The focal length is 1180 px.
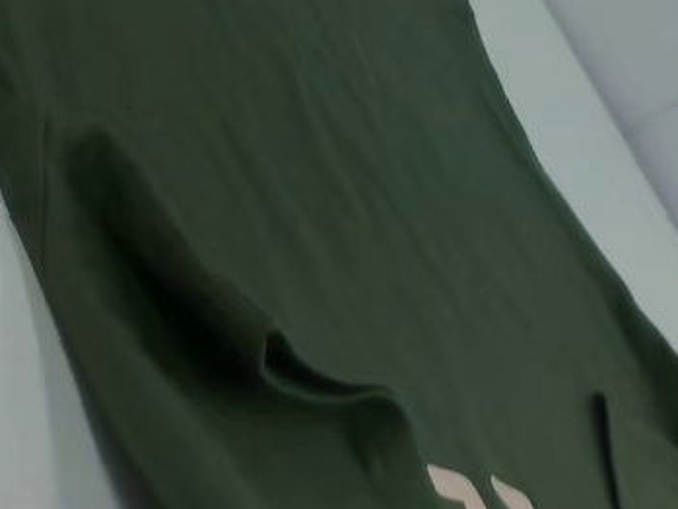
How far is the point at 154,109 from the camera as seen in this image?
1.315ft

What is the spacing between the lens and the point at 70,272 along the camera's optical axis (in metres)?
0.305

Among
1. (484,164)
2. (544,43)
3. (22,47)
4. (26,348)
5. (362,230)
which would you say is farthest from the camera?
(544,43)

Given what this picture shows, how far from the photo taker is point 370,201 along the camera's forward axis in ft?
1.657

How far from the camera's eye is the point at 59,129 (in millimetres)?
333

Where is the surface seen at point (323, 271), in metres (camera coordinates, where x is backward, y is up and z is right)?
(-0.427, -0.006, -0.006)

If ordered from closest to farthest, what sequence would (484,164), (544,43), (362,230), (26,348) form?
(26,348), (362,230), (484,164), (544,43)

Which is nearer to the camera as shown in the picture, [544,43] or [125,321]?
[125,321]

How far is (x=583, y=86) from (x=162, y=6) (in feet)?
2.424

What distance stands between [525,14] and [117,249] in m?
0.842

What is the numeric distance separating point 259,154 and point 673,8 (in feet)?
2.640

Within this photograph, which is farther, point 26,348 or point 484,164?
point 484,164

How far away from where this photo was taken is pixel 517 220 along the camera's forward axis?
65.8cm

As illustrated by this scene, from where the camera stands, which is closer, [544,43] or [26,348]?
[26,348]

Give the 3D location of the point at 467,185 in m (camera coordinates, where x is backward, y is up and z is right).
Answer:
(-0.628, 0.036, 0.067)

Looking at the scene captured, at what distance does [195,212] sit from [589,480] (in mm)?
232

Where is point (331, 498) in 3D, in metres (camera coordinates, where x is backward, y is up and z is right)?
(-0.343, -0.071, -0.002)

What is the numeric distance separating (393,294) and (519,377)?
8.7 cm

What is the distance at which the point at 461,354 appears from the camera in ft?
1.588

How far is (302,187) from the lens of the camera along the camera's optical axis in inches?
18.08

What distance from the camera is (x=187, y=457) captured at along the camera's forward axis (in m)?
0.290

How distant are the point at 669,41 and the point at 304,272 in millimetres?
822

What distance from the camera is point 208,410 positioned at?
318 millimetres
